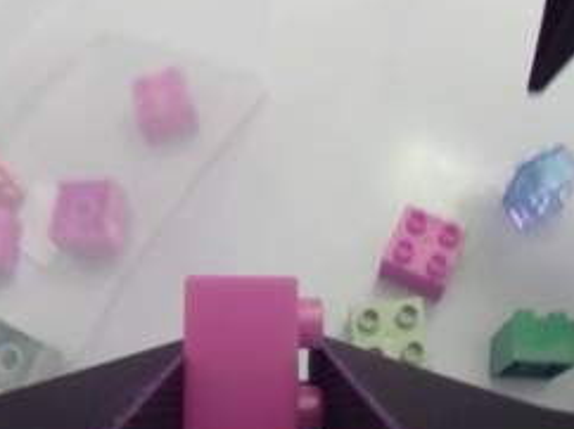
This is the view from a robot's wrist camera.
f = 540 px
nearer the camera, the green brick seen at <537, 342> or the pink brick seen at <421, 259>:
the green brick
